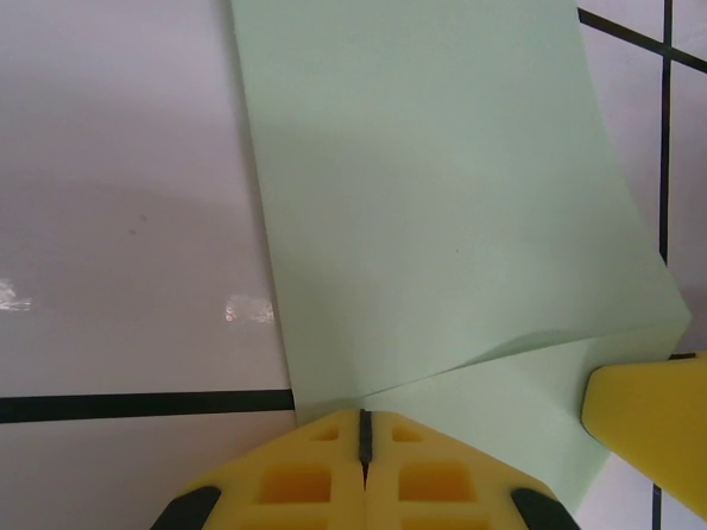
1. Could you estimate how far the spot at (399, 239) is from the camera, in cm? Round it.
10 cm.
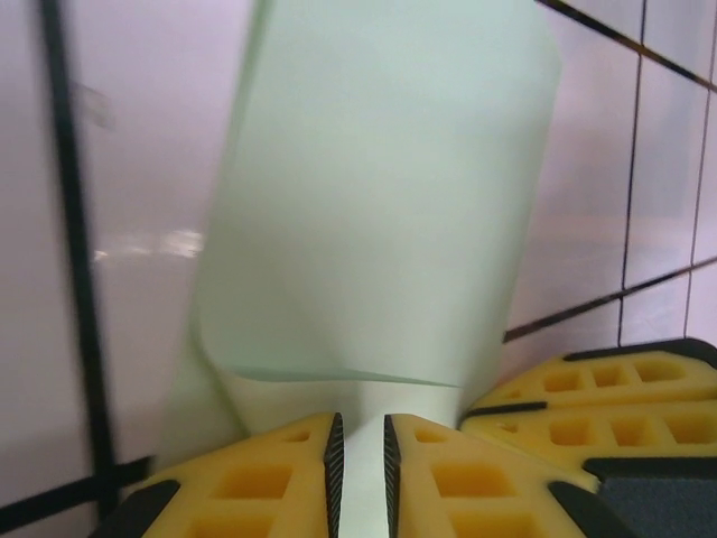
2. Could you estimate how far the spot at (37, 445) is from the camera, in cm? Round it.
6 cm.
